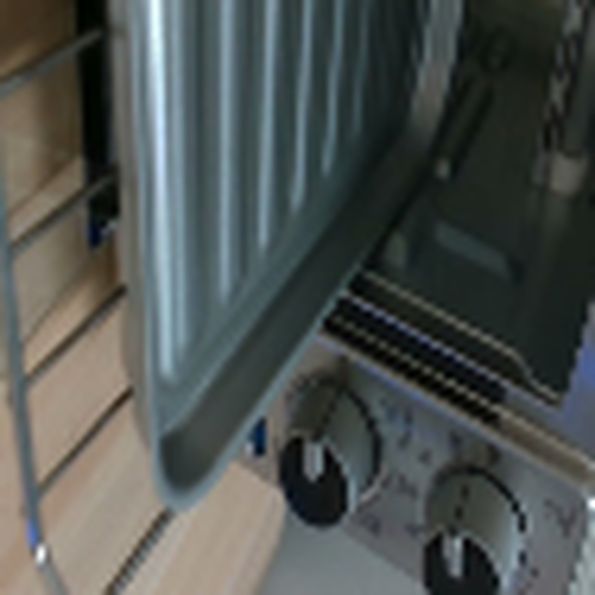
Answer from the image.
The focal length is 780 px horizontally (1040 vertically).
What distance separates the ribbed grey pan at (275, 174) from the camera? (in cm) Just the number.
23.9
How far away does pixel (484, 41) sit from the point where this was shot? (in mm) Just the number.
411
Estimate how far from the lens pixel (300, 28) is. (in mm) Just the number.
231
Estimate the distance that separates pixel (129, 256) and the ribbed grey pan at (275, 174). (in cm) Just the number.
7.2
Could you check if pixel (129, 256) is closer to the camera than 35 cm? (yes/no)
yes
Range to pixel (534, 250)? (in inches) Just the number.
12.5
